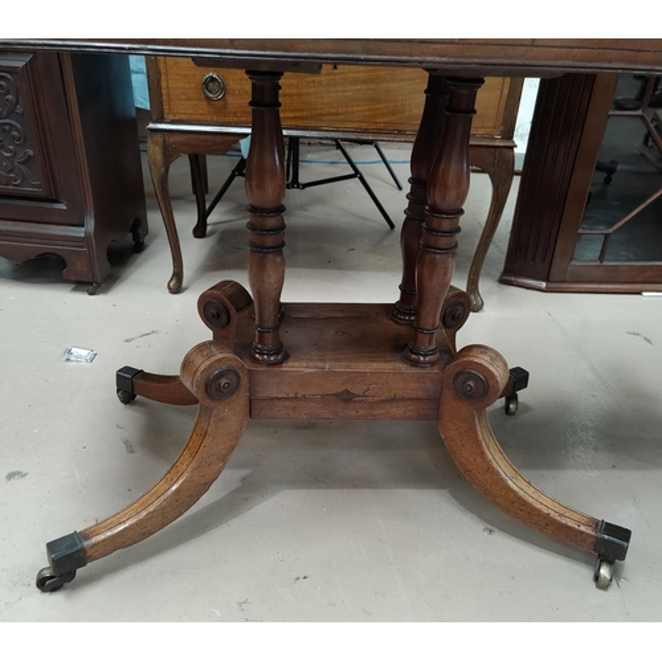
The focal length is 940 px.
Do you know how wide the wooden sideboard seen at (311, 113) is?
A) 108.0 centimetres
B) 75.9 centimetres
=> B) 75.9 centimetres
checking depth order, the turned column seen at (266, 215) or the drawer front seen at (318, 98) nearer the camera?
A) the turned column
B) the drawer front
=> A) the turned column
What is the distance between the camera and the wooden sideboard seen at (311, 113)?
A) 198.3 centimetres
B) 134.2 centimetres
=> A) 198.3 centimetres
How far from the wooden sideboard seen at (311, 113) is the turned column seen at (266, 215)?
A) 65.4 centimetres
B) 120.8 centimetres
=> A) 65.4 centimetres
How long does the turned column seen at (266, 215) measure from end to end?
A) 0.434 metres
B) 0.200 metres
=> A) 0.434 metres
